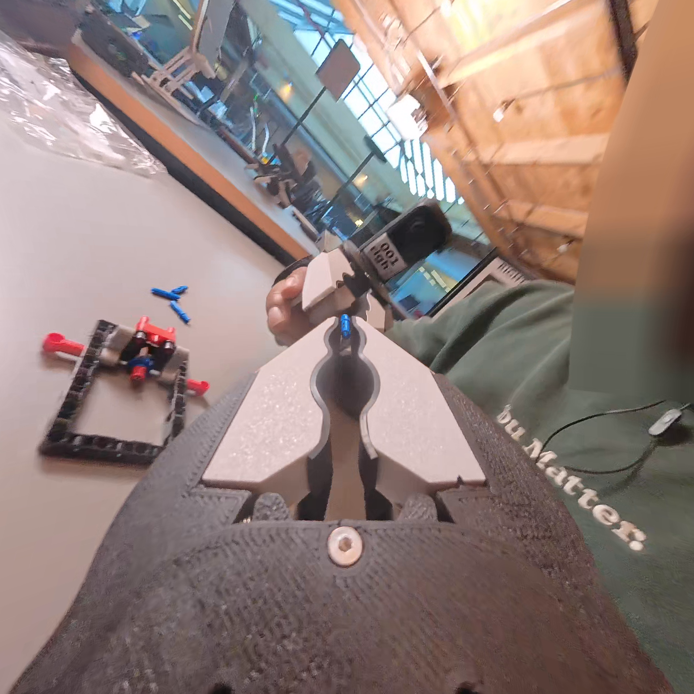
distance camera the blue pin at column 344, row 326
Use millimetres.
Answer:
around 130 millimetres
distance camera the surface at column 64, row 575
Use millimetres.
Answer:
around 102 millimetres
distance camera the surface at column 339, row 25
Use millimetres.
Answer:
around 4299 millimetres
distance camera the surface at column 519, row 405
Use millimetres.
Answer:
around 308 millimetres
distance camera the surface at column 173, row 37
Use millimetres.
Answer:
around 3267 millimetres
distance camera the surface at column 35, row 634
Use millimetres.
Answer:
around 89 millimetres
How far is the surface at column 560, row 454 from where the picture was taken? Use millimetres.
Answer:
around 259 millimetres
